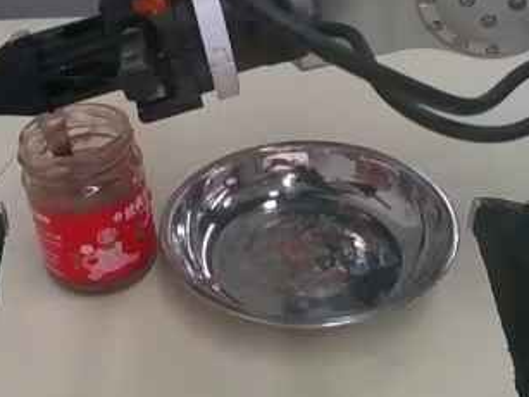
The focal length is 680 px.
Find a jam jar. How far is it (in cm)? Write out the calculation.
Pixel: (90, 197)
Opposite edges: (32, 211), (146, 187)
Size in pixels = sqrt((146 - 32)**2 + (211 - 187)**2) = 116 px
True size ~ 5.4 cm
Distance = focal length * true size / size in pixels = 680 * 5.4 / 116 = 31.7 cm
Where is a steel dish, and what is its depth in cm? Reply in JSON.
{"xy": [309, 233], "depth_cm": 34.2}
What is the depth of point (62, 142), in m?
0.31
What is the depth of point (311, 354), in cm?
28.6
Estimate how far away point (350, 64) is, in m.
0.24
